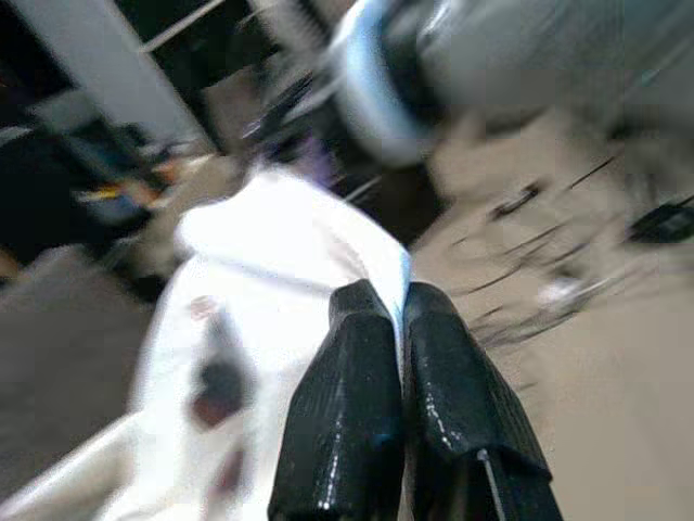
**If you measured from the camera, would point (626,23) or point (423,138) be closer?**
point (626,23)

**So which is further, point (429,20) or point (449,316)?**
point (429,20)

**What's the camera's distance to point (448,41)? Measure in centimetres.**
15.2

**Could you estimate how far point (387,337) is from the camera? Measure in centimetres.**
7.2

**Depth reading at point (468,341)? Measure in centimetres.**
7.2

